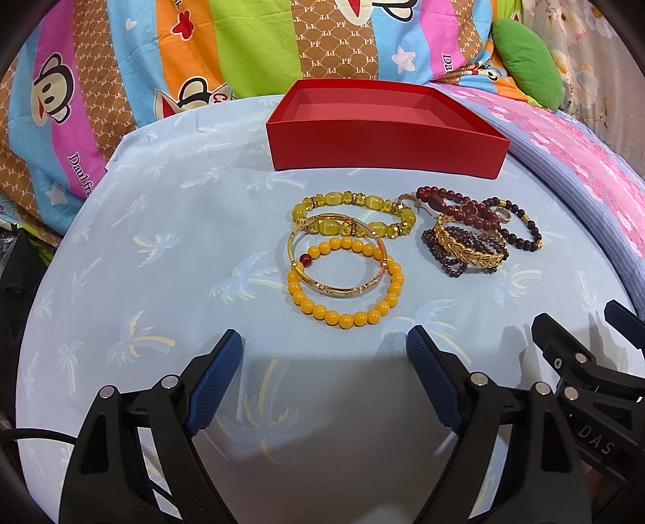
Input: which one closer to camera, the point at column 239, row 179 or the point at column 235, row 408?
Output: The point at column 235, row 408.
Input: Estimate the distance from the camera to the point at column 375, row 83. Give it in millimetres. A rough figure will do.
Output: About 331 mm.
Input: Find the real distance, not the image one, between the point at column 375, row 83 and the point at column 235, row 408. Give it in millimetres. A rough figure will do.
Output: About 456 mm.
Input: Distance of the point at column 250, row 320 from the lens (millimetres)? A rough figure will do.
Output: About 128 mm.
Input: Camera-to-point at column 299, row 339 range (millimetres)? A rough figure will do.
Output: About 121 mm.
